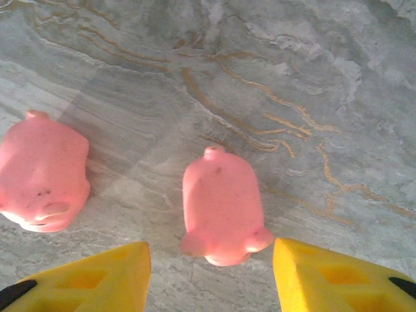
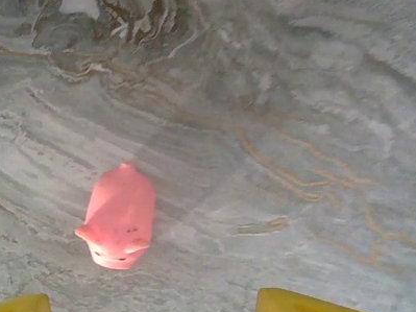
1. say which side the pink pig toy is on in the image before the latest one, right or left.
left
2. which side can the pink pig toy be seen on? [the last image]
left
